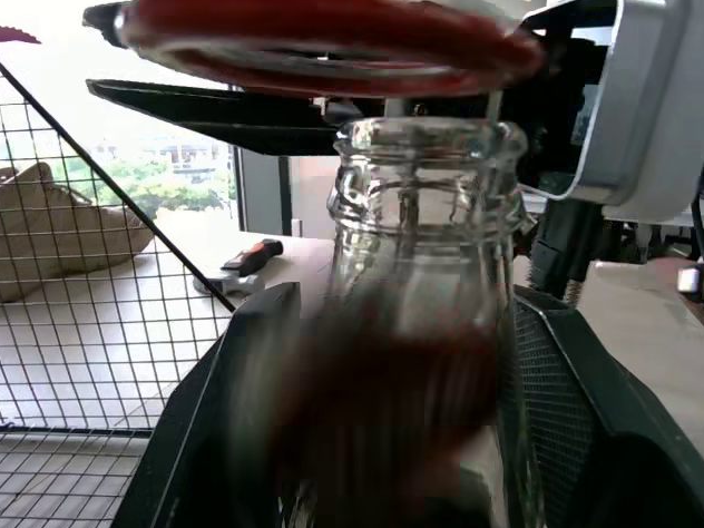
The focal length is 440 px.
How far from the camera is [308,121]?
0.120 meters

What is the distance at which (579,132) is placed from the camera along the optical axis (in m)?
0.099

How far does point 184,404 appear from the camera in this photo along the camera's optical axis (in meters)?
0.066

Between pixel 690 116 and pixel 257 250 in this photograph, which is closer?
pixel 690 116

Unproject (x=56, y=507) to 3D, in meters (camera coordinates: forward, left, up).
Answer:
(0.195, 0.133, -0.109)

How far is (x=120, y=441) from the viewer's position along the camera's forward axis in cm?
23.5

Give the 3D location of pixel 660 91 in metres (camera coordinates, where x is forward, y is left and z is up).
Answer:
(0.080, -0.057, 0.032)

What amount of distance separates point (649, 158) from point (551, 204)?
35mm

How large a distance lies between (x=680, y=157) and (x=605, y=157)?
13mm

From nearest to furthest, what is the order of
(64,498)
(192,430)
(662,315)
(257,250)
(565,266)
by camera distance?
(192,430) < (565,266) < (64,498) < (662,315) < (257,250)

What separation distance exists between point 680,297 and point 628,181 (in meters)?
0.405

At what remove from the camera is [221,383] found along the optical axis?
2.61 inches

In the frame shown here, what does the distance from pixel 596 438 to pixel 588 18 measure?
88mm

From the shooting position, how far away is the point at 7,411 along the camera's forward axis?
258 mm

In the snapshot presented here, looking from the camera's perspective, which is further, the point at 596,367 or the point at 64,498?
the point at 64,498

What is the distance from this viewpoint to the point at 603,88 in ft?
0.273

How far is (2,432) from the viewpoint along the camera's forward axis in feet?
0.788

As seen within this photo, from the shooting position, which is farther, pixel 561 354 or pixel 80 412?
pixel 80 412

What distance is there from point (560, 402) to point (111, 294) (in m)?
0.452

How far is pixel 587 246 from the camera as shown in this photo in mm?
113

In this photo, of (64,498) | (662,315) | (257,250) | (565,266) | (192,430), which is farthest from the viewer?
(257,250)

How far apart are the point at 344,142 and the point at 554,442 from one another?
57 millimetres

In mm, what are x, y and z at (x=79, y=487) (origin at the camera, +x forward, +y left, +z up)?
(205, 129, -106)
